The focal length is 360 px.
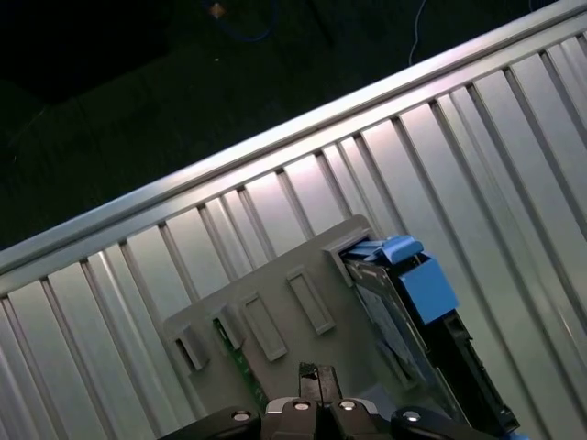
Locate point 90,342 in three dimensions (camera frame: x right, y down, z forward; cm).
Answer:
(-18.4, 10.6, 32.5)

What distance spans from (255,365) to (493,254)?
0.790 feet

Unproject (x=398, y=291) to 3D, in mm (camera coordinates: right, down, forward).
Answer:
(52, 33, 179)

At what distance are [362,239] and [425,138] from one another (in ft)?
0.402

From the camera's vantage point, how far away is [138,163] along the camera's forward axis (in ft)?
3.689

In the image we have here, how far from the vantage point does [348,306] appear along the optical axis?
32.0cm

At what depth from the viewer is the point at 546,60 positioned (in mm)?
346

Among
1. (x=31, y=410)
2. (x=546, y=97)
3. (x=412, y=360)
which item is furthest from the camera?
(x=546, y=97)

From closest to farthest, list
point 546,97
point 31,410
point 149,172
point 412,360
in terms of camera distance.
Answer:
1. point 412,360
2. point 31,410
3. point 546,97
4. point 149,172

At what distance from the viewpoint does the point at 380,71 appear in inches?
44.99

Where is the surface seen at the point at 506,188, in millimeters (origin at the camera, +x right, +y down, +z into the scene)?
(200, -34, 338)

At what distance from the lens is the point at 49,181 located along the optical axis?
3.686 feet

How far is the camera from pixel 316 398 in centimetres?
12.9

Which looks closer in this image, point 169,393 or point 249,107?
point 169,393

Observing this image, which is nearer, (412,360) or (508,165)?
(412,360)

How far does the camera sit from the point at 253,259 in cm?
33.1

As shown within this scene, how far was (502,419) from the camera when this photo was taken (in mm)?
176

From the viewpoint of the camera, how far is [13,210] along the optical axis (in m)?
1.116

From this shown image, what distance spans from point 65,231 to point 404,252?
1.000 ft

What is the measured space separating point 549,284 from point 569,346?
5.9 cm

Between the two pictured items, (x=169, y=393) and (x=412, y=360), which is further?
(x=169, y=393)

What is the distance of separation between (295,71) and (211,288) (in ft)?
3.242

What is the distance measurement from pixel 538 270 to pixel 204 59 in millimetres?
1126
